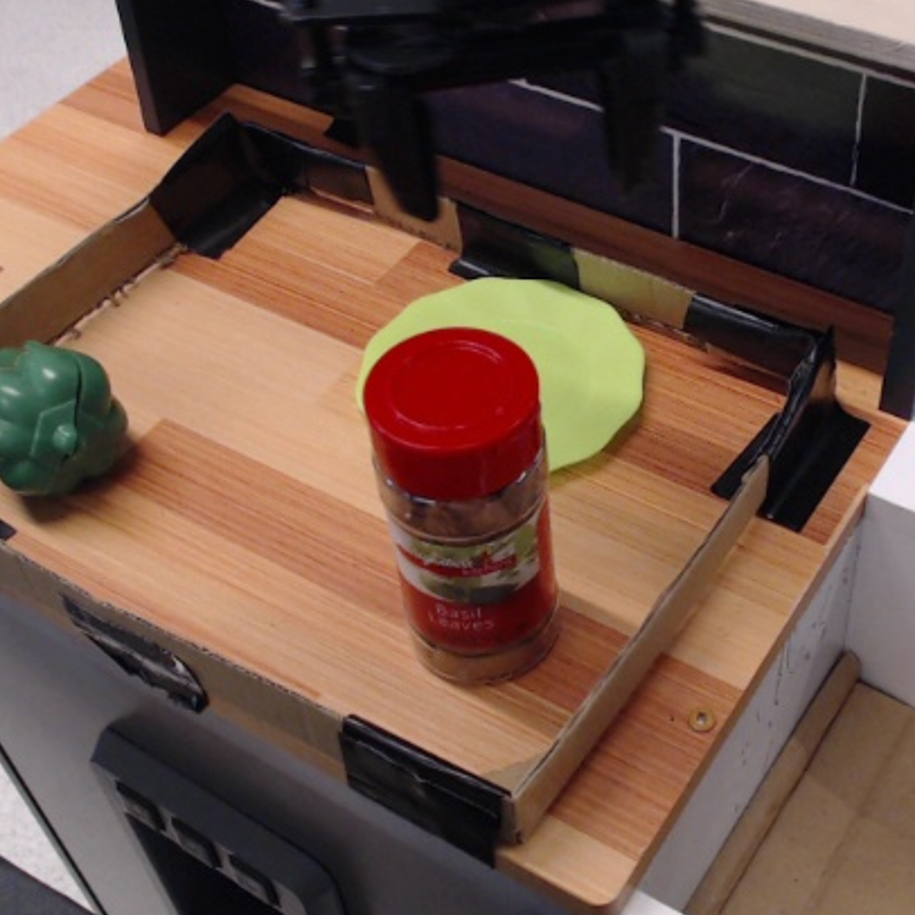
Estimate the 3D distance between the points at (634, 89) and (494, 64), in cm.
3.6
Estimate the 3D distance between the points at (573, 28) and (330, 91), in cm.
6.4
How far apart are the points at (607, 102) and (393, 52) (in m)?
0.06
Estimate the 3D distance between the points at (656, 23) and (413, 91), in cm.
6.3
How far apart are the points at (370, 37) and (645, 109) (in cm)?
7.1
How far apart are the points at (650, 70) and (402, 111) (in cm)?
6.3
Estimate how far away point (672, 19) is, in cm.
34.8
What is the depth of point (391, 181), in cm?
36.1
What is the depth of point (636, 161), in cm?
36.9
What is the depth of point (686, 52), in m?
0.35
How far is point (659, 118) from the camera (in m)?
0.36
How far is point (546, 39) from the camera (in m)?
0.35
